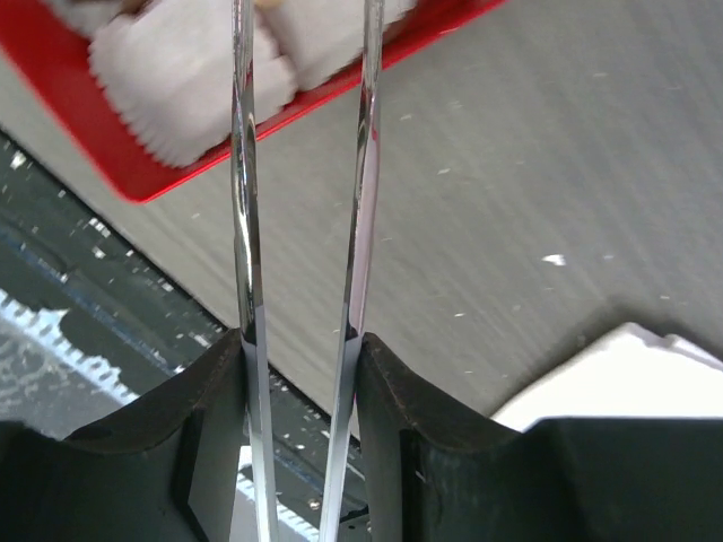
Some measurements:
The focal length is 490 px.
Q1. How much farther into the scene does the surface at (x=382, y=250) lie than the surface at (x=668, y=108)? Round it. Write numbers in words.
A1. Five centimetres

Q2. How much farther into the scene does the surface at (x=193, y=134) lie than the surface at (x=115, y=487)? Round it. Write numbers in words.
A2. Twenty centimetres

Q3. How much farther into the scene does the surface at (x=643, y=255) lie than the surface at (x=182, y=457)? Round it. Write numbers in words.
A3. Twenty-one centimetres

